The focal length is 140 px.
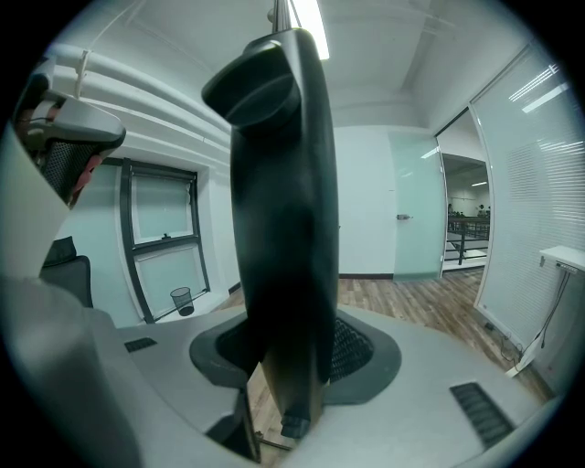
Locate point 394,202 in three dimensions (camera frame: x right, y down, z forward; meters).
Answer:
(1.538, -0.483, 1.819)

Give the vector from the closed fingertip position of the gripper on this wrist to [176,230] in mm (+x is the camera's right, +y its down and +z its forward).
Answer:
(-1514, -94, 1372)

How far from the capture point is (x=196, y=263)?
173.9 centimetres

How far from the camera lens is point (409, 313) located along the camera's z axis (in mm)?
1163

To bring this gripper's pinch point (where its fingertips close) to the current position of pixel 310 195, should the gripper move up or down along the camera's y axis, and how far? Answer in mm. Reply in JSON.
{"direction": "up", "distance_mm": 69}

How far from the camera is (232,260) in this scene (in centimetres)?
204.6

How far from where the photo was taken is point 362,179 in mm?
1939

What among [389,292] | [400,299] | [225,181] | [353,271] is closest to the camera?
[400,299]

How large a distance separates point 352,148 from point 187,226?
8.960ft

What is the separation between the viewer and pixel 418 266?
5.868 feet

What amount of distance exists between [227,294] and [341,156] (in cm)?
277.9

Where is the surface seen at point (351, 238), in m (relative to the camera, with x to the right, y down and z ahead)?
(0.923, 0.067, 2.123)

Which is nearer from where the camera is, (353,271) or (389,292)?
(389,292)

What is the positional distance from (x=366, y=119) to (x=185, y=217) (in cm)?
319.2

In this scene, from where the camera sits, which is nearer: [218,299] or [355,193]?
[218,299]

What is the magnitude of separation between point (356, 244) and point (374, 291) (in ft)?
2.515

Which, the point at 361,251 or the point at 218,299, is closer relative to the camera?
the point at 218,299

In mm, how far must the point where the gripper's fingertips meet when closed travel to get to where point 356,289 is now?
2146

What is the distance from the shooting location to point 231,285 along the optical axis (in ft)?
6.544

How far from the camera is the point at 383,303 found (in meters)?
1.450

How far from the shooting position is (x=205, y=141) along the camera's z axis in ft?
4.227

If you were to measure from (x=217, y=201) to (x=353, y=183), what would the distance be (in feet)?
6.639

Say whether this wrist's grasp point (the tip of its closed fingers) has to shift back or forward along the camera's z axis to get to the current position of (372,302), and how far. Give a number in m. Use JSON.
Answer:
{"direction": "forward", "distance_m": 1.407}

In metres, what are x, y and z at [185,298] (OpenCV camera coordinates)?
(-1.275, 0.756, 1.283)

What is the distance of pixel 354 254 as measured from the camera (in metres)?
2.149

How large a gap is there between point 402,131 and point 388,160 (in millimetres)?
633

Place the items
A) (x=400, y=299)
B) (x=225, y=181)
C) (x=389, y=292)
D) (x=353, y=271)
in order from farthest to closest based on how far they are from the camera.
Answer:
1. (x=353, y=271)
2. (x=225, y=181)
3. (x=389, y=292)
4. (x=400, y=299)
